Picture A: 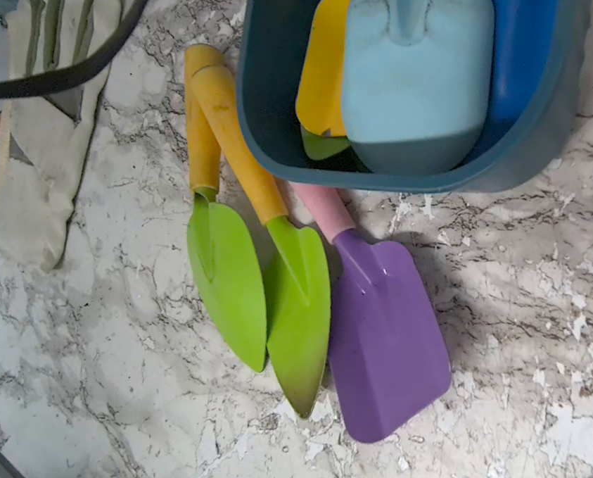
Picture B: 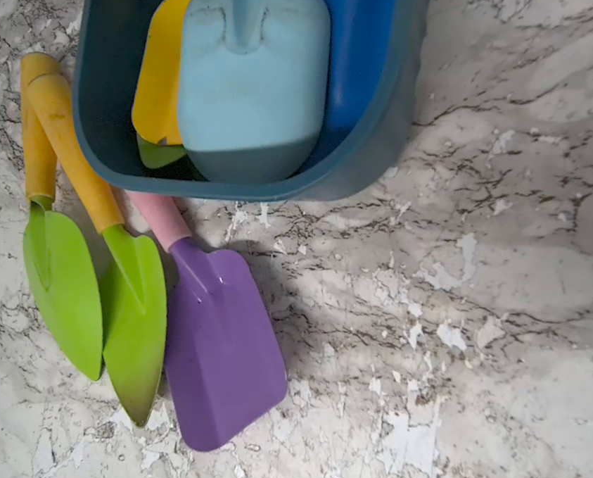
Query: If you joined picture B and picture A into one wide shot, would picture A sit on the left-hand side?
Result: yes
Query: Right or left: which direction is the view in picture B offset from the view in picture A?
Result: right
